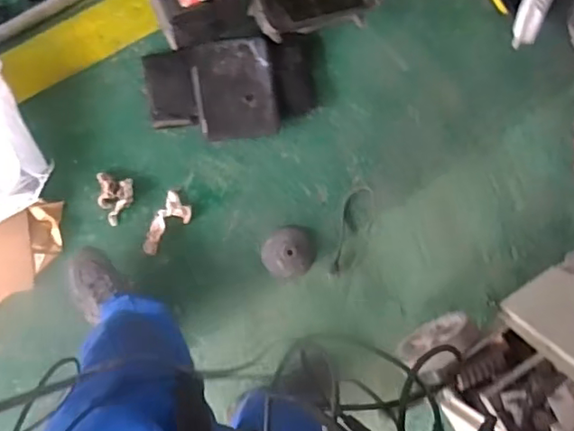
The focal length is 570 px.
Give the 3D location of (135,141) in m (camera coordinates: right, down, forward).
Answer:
(-0.341, -0.167, 1.281)

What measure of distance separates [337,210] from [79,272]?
1.900 feet

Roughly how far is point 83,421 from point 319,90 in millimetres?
978

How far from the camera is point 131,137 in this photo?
128.1cm

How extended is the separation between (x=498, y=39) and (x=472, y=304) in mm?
648

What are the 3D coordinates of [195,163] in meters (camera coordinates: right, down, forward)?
(-0.208, -0.117, 1.288)

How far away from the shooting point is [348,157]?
1341mm

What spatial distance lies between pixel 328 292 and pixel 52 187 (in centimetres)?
64.8

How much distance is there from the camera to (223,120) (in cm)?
128.4

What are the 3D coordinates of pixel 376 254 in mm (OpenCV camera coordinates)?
(210, 90, 1331)

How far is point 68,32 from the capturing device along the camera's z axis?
4.114ft

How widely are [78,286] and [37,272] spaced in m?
0.133

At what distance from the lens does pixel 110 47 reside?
4.180ft

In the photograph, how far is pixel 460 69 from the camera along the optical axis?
138.4cm

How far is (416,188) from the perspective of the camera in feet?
4.389

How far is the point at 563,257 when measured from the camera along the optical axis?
1.354 m

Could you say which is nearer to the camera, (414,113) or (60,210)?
(60,210)

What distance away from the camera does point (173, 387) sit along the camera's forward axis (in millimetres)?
577

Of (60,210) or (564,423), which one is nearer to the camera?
(564,423)

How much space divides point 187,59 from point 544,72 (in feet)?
2.854

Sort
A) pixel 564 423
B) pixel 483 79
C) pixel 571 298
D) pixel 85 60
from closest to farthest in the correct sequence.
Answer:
pixel 564 423 → pixel 571 298 → pixel 85 60 → pixel 483 79

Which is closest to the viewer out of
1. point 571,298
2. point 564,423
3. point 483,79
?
point 564,423

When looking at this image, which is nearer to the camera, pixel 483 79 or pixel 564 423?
pixel 564 423
